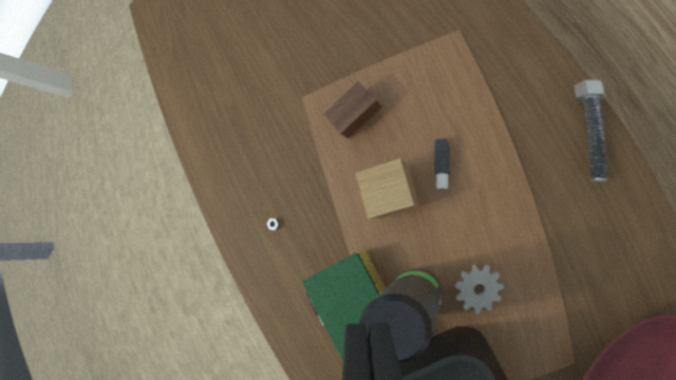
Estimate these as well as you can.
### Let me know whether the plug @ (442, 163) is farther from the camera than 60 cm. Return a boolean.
False

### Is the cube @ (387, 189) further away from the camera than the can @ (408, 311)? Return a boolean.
True

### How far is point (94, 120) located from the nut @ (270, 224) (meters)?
2.368 m

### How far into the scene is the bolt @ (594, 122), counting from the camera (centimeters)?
28.2 cm

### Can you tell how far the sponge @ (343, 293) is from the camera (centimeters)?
34.8 cm

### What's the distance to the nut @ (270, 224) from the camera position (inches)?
16.6 in

